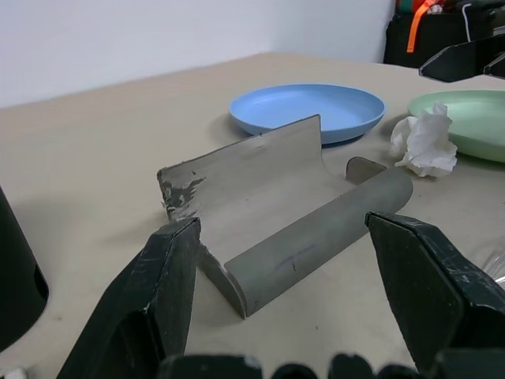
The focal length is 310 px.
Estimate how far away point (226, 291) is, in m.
0.17
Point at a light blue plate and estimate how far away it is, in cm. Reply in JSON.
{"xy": [349, 110], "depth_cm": 42.6}
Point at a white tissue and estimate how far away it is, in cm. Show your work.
Pixel: (424, 149)
Opposite edges: (417, 117), (427, 174)
Size in the image = sqrt((427 - 417)^2 + (174 - 117)^2) = 58 px
Physical size: about 5.2 cm
Distance = focal length * physical size / size in the image = 310 * 5.2 / 58 = 27.8 cm
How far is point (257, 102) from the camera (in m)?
0.47
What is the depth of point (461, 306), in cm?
6.0
